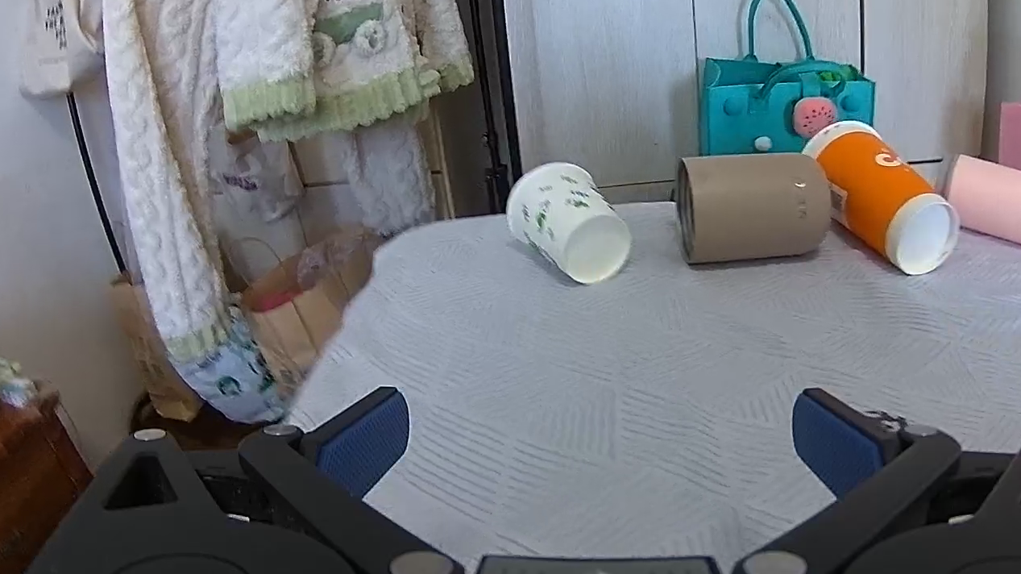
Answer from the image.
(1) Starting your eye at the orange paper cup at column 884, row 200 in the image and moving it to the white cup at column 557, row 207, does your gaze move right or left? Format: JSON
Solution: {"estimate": "left"}
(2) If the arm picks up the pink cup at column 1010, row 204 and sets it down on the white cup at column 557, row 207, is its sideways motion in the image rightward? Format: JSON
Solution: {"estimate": "no"}
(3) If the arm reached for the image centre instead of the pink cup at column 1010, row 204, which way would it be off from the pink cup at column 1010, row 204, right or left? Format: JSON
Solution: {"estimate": "left"}
